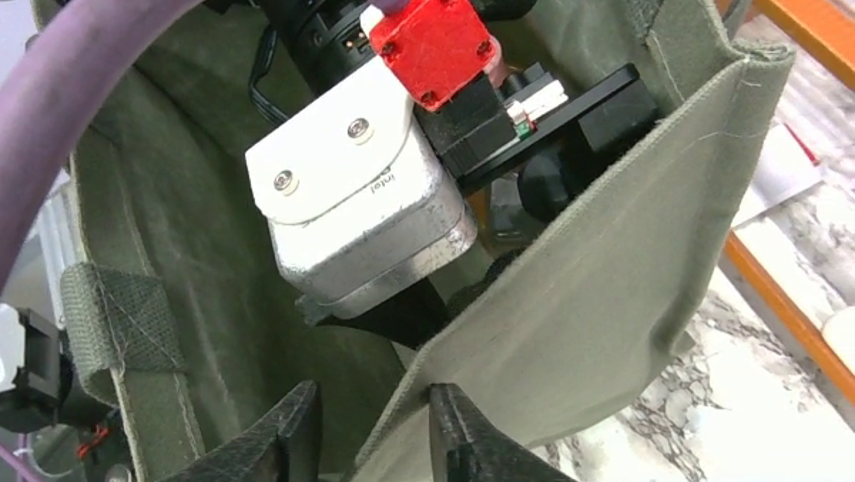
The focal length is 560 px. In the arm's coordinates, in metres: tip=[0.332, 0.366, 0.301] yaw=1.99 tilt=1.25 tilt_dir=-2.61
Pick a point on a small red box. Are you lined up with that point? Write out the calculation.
Small red box: pixel (435, 44)
Where the gripper would land, going straight down: (519, 475)
Offset right in the image: about 0.032 m (measured in the arm's xy plane; from this camera angle, the point appears left of the landing spot)
Offset up in the image: about 0.060 m
Image right, in the arm's axes = (cos(yaw), sin(yaw)) = (cos(1.99), sin(1.99)) = (-0.407, 0.913)
Image up, in the arm's axes = (-sin(yaw), cos(yaw)) = (-0.913, -0.407)
Move = offset right * image right + offset up * image up = 0.032 * (-0.407, 0.913) + 0.060 * (-0.913, -0.407) = (-0.068, 0.005) m
New position = tip + move = (0.332, 0.366) + (-0.068, 0.005) = (0.264, 0.371) m
Distance to move = sqrt((-0.068)^2 + 0.005^2) = 0.068 m
Lined up (within 0.02 m)? 0.068 >= 0.02, so no
